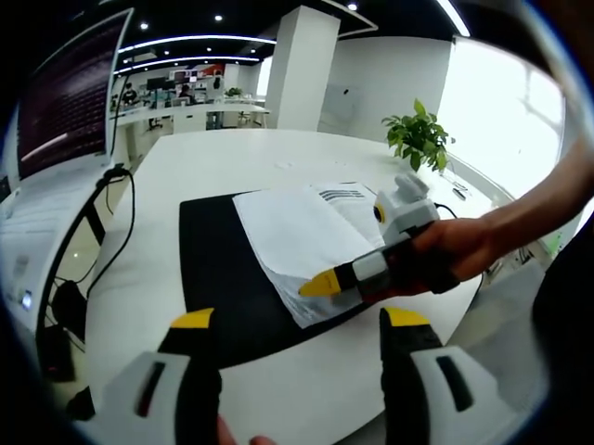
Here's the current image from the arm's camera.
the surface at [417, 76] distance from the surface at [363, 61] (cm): 105.5
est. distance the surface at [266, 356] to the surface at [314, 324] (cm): 6.7
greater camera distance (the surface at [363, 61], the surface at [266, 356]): surface at [363, 61]
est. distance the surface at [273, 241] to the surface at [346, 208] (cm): 19.1
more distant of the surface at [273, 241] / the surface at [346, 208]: surface at [346, 208]
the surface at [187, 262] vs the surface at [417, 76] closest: surface at [187, 262]
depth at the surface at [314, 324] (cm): 20.6
